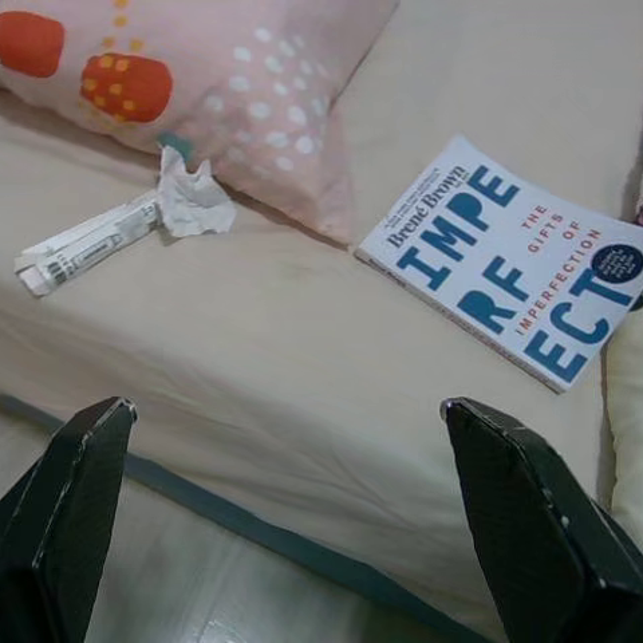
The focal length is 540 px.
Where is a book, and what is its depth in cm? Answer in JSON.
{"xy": [517, 259], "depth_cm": 46.4}
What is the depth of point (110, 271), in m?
0.438
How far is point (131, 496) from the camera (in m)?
0.773
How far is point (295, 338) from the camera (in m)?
0.427
